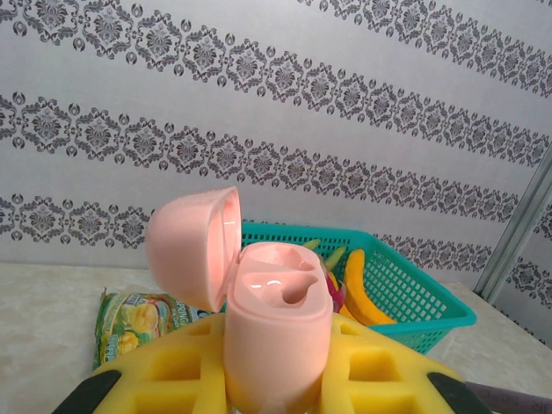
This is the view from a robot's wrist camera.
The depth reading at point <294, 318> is 6 centimetres.
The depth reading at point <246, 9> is 46 centimetres.
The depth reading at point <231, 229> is 9 centimetres.
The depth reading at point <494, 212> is 78 centimetres.
